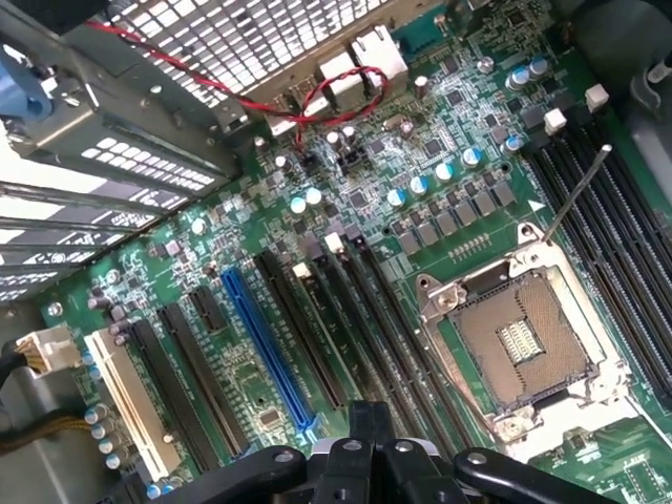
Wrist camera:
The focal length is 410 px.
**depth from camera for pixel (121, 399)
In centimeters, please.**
Depth: 22 cm.

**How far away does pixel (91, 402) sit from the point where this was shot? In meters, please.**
Estimated at 0.24 m.

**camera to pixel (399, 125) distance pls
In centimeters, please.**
Looks like 21 cm.

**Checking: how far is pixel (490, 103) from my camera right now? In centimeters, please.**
Depth: 21 cm.

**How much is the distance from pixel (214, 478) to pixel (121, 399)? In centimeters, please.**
My estimate is 16 cm.

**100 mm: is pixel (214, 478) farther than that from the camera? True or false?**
False.

